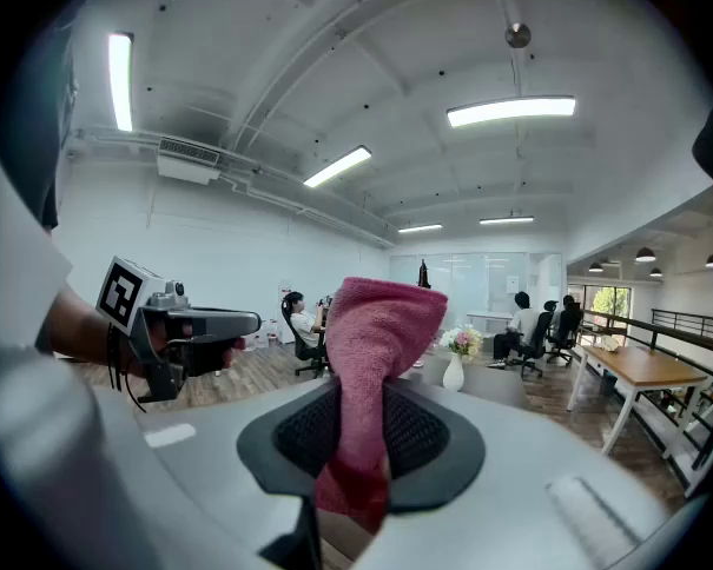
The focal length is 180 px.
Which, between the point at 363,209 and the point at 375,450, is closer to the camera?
the point at 375,450

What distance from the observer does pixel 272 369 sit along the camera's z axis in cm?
220.2

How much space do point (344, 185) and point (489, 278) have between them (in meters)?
4.431

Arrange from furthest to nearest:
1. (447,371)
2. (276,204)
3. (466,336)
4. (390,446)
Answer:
1. (276,204)
2. (447,371)
3. (466,336)
4. (390,446)

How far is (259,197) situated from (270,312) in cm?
210.4

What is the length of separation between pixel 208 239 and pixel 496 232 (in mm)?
6537

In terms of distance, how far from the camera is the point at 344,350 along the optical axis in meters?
0.101

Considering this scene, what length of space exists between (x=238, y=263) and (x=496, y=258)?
5977 mm

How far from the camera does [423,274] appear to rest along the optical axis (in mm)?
2681

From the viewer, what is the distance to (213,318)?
165 mm

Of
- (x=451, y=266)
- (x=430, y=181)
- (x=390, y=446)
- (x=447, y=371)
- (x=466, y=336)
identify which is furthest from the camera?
(x=451, y=266)

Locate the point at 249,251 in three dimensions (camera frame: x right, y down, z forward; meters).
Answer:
(-1.943, -0.619, 2.947)

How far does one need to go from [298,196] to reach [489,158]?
3.644 metres

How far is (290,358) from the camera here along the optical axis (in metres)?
2.630

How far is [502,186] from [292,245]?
4.808 m

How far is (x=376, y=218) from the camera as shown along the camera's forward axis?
4531mm

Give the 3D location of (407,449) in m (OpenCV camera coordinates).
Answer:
(0.024, 0.079, 0.064)

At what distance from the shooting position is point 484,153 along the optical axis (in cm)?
225.4

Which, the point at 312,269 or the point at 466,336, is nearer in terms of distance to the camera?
the point at 466,336

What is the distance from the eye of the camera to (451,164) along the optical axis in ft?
9.073

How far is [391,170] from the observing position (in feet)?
10.690

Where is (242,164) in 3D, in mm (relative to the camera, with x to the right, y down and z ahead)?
(-1809, -1915, 2249)

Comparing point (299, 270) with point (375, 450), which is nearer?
point (375, 450)
